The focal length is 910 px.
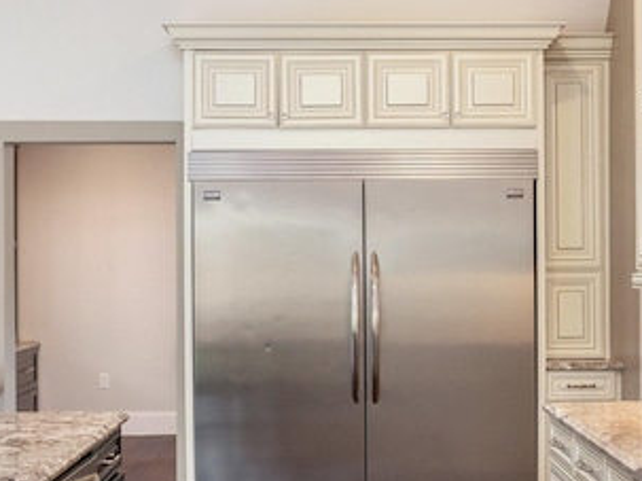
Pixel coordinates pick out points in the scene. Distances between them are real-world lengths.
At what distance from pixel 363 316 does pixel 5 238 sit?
204 centimetres

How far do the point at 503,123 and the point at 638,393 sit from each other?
1.44 m

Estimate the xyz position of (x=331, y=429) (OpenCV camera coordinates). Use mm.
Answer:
(52, 900, 4335)

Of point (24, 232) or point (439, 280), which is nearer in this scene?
point (439, 280)

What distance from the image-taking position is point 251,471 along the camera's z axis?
434cm

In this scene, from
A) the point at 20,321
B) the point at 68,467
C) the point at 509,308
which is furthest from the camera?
the point at 20,321

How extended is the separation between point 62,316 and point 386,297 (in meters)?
3.84

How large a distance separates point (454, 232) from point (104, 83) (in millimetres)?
2014

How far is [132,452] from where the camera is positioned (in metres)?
6.77

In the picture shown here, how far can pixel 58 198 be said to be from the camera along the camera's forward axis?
24.2 ft

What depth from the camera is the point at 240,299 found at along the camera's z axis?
14.2 ft

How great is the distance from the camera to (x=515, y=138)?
438 centimetres

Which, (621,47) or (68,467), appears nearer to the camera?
(68,467)

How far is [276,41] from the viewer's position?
439 centimetres

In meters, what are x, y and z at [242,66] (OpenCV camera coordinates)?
(-0.37, -0.83, 4.40)

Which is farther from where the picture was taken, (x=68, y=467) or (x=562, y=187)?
(x=562, y=187)

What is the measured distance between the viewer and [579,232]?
15.3 ft

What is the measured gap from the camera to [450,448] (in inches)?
171

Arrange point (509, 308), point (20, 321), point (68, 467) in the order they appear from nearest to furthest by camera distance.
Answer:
point (68, 467), point (509, 308), point (20, 321)

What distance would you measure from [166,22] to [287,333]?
1.75 metres

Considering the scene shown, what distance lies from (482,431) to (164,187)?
153 inches

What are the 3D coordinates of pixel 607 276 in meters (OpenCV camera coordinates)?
(1.48, 0.19, 4.65)

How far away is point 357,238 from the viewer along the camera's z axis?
14.2 feet
